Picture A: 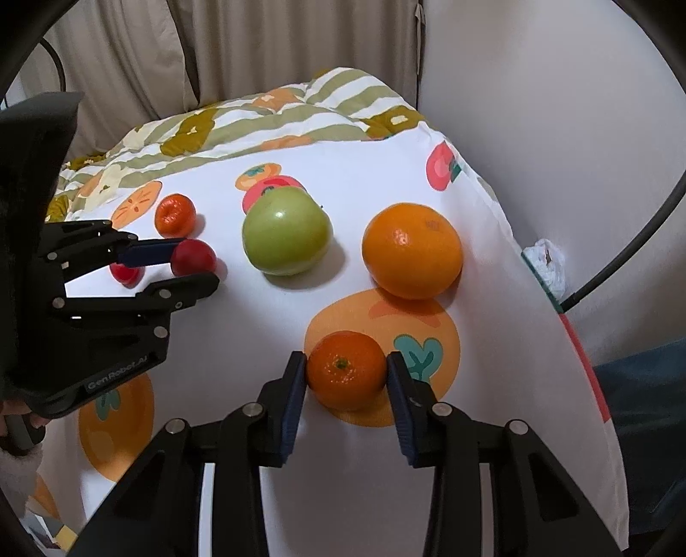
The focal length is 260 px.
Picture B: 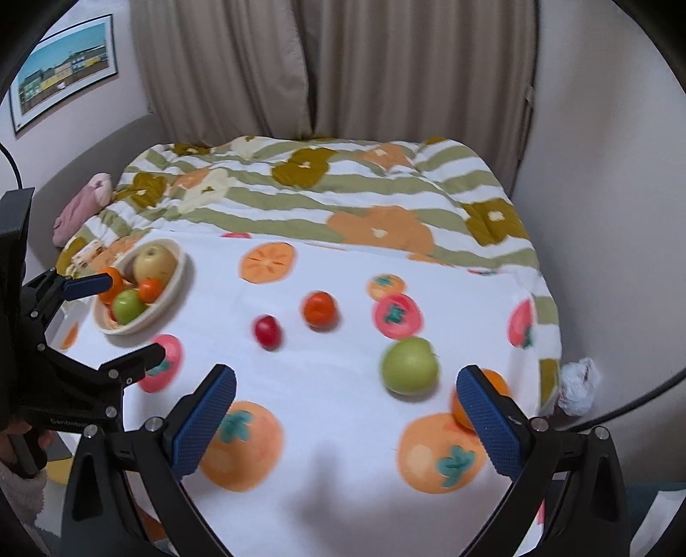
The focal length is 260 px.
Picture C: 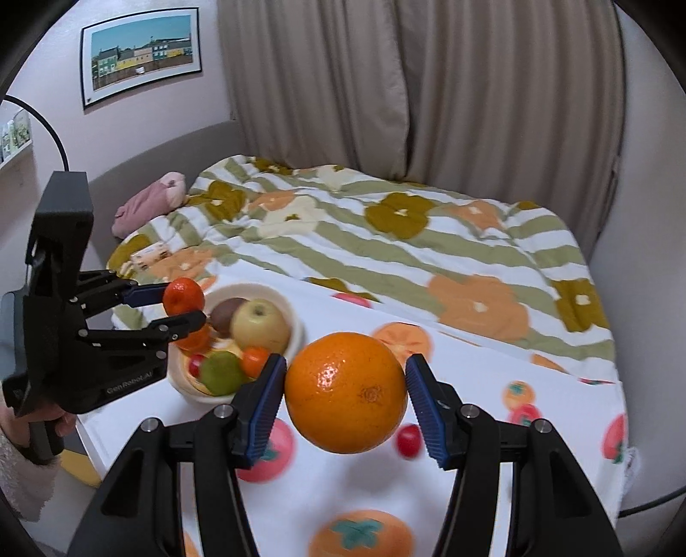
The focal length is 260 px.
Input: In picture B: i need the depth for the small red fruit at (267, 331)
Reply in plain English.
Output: About 26.8 centimeters from the camera.
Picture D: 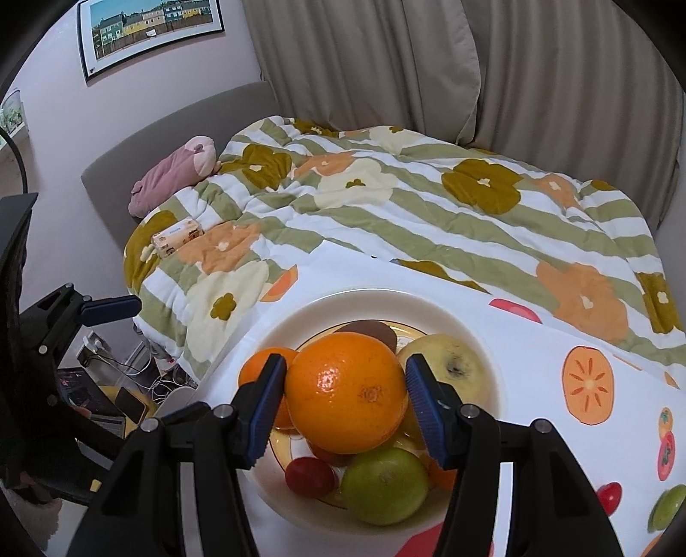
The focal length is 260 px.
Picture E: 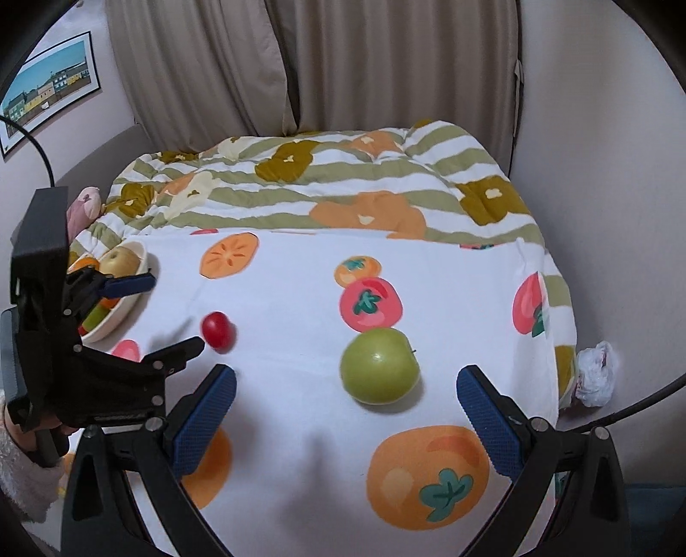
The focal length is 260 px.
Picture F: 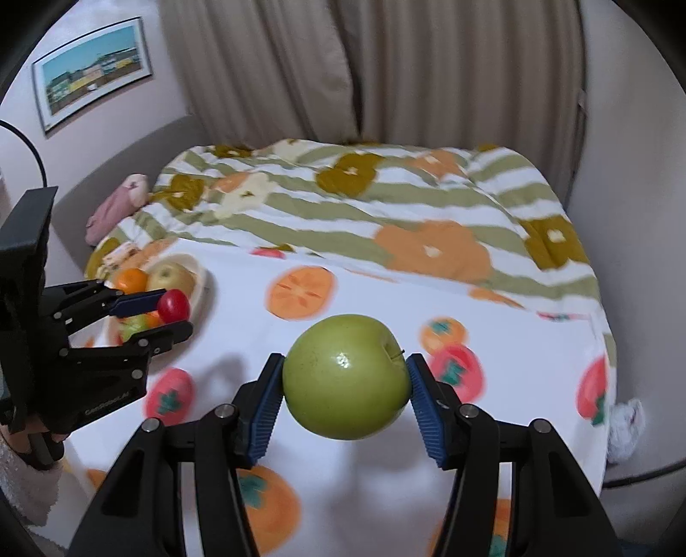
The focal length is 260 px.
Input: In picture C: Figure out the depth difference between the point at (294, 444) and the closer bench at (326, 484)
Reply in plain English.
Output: The point at (294, 444) sits 3.3 centimeters further back.
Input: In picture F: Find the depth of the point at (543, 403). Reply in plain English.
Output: Its depth is about 17.7 centimeters.
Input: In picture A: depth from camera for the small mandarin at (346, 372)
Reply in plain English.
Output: Close to 10.6 centimeters.
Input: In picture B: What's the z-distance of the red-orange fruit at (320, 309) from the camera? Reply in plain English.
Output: Looks like 27.4 centimeters.
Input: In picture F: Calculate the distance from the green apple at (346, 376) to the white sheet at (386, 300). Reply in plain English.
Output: I get 20.2 centimeters.
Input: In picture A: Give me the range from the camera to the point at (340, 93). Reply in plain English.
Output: 72.9 centimeters or so.
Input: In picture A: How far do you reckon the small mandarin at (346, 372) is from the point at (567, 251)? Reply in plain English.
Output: I get 64.4 centimeters.
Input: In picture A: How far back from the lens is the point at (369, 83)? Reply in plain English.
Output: It's about 69.5 centimeters away.
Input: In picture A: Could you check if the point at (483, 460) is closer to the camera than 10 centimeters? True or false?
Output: true
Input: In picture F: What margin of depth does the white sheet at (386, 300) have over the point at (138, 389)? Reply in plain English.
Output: 17.6 centimeters.
